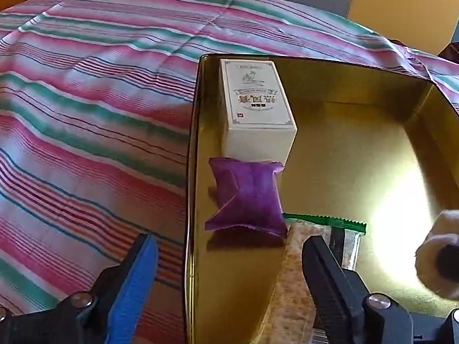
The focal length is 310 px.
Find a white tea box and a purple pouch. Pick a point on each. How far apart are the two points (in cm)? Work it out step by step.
White tea box: at (259, 131), depth: about 21.9 cm
Purple pouch: at (248, 200), depth: about 20.0 cm
Difference across the image: about 4.8 cm
Depth difference = 21.9 - 20.0 = 1.9 cm
Distance = sqrt(difference across the image^2 + depth difference^2) = sqrt(4.8^2 + 1.9^2) = 5.2 cm
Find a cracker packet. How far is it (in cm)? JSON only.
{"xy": [289, 337], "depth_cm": 14.1}
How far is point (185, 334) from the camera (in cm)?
12.2
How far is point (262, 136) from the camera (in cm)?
22.2
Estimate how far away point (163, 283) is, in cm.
18.7
